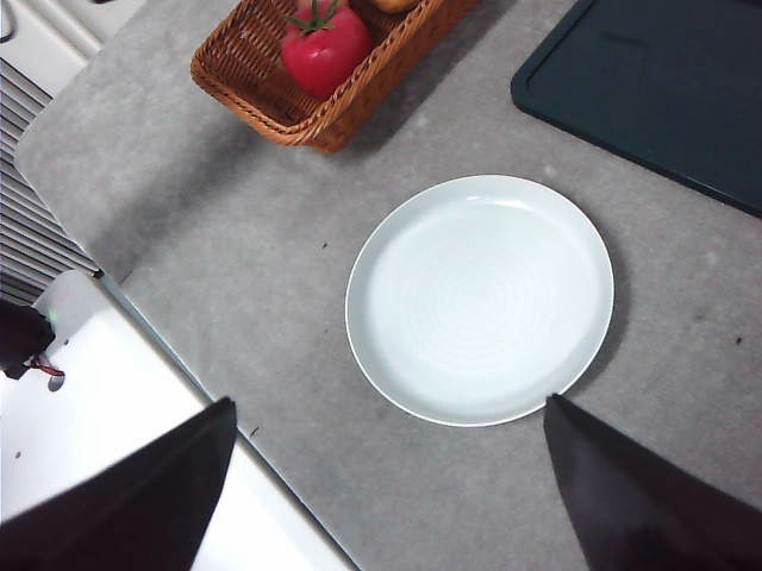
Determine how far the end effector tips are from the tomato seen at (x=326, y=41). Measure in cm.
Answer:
The fingertips are 40.1 cm from the tomato seen at (x=326, y=41).
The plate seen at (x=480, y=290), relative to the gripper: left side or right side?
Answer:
Hmm, right.
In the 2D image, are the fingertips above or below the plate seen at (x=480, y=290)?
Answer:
The fingertips appear below the plate seen at (x=480, y=290) in the 2D image.
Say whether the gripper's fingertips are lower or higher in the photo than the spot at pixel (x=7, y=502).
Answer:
The gripper's fingertips are higher in the photo.
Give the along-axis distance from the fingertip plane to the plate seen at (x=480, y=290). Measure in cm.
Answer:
That'd be 25.1 cm.
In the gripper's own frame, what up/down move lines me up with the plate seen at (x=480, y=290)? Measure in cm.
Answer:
For the arm to point straight at the plate seen at (x=480, y=290), its up/down shift in the end effector's frame is 7.1 cm down.
